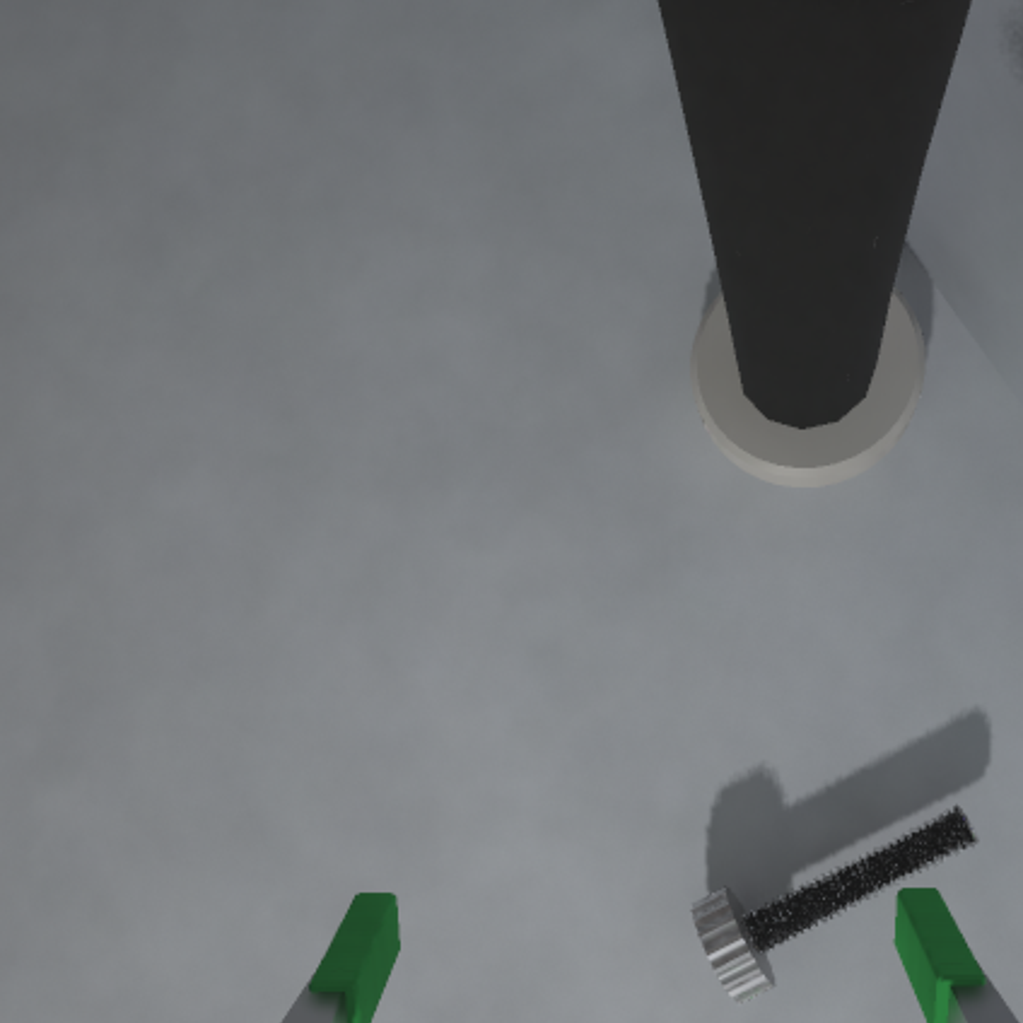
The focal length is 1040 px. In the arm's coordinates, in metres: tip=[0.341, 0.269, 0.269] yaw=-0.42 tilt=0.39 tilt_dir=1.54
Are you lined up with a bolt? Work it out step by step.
Bolt: at (780, 920)
Where the gripper would land: (744, 800)
Gap right in the picture ≈ 0.013 m
Gap up in the picture ≈ -0.040 m
Picture right, in the arm's axes = (cos(yaw), sin(yaw)) = (cos(-0.42), sin(-0.42)) = (0.913, -0.408)
Picture up, in the arm's axes = (-sin(yaw), cos(yaw)) = (0.408, 0.913)
Move = gap right · picture right + gap up · picture up = 0.013 · (0.913, -0.408) + (-0.040) · (0.408, 0.913) = (-0.004, -0.042) m
Goal = tip + move = (0.341, 0.269) + (-0.004, -0.042) = (0.337, 0.227) m
Distance to move = √((-0.004)² + (-0.042)²) = 0.042 m
Lined up (within 0.02 m)? 0.042 ≥ 0.02, so no
